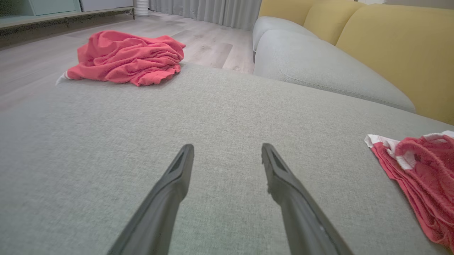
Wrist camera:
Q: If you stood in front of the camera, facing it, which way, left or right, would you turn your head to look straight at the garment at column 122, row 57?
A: Right
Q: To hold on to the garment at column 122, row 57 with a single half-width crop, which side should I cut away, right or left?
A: Right
